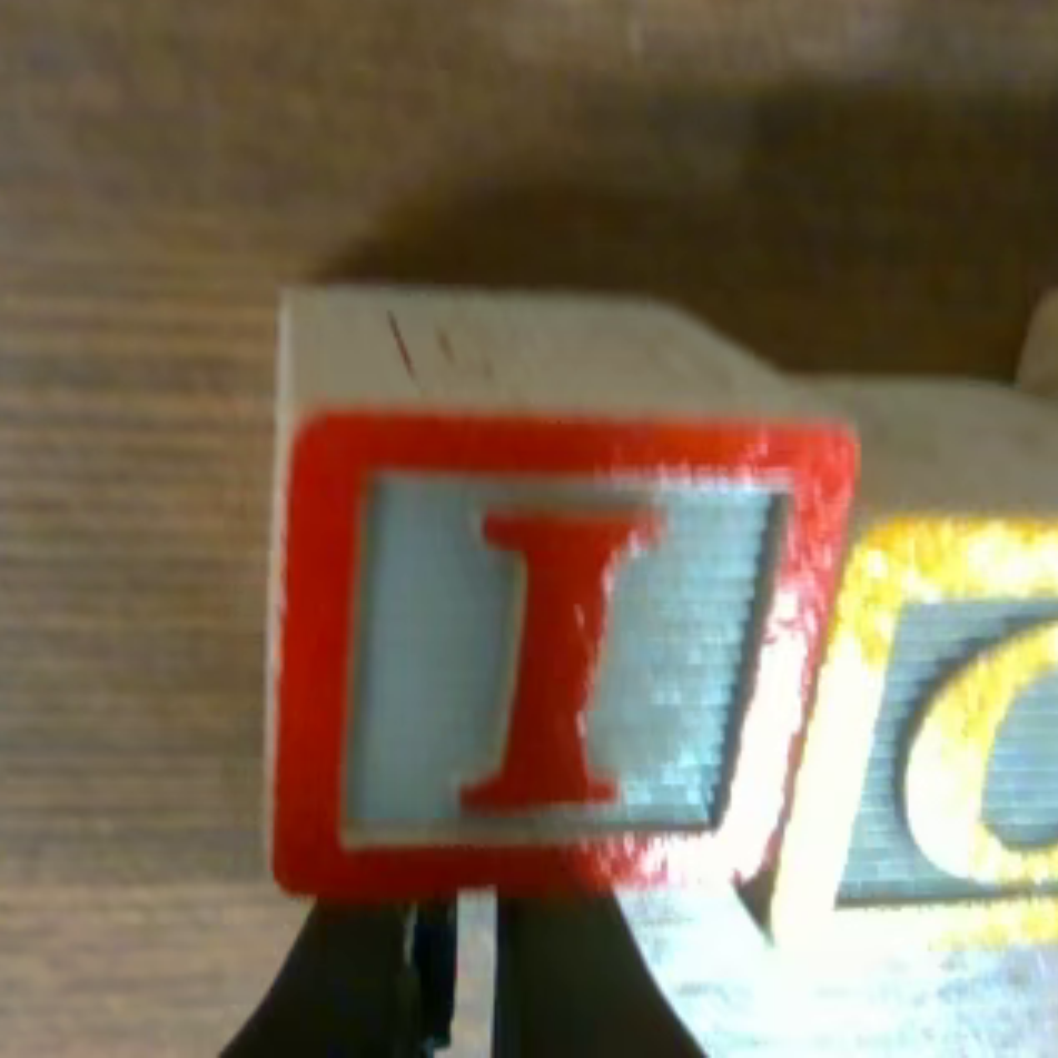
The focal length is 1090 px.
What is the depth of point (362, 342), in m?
0.07
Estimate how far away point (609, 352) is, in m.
0.07
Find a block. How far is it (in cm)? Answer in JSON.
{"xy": [562, 512], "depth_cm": 5.5}
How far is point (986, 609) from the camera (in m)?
0.06
